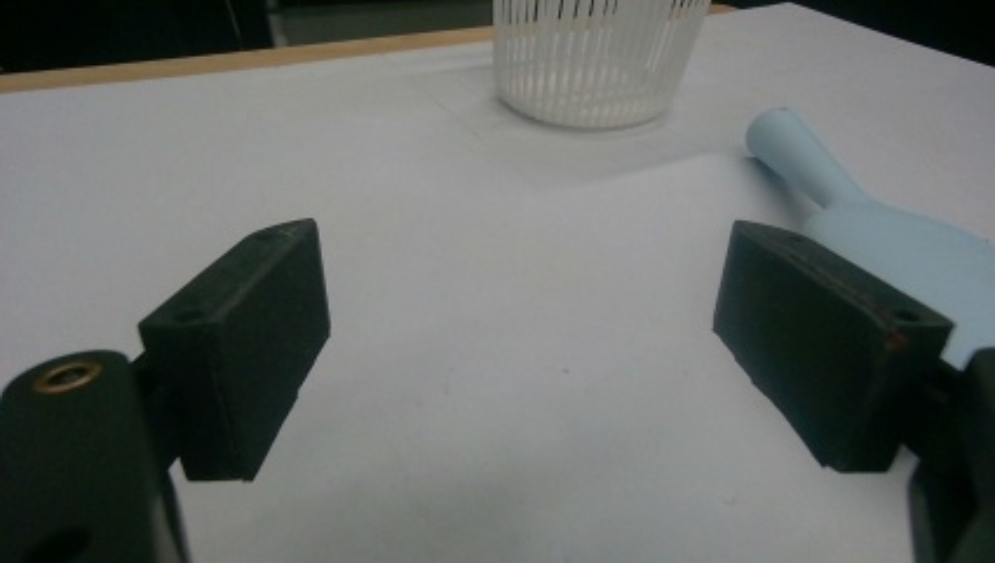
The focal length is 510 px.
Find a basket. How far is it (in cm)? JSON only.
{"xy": [599, 57], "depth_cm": 29.3}
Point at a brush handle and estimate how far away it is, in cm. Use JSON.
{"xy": [808, 165], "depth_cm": 25.0}
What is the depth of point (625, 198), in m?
0.27
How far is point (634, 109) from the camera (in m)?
0.32
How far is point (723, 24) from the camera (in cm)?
55.1
